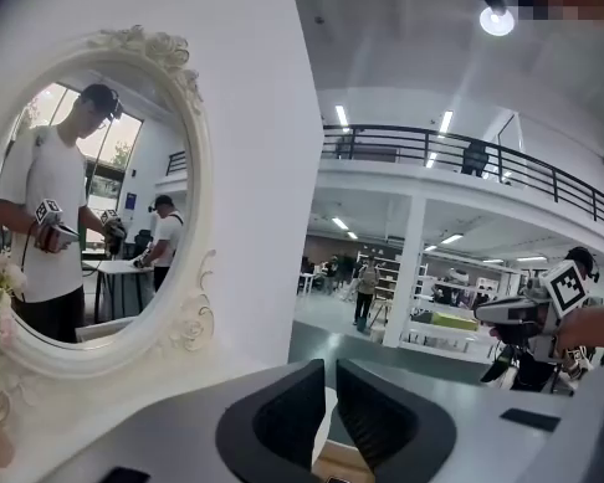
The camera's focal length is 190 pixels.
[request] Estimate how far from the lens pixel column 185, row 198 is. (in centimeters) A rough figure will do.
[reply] 46
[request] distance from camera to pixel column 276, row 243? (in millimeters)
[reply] 877
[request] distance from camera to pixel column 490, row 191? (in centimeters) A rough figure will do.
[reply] 208
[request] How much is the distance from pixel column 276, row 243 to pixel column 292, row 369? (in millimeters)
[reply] 804
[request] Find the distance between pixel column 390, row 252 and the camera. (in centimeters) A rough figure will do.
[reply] 422
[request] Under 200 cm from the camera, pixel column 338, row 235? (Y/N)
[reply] N
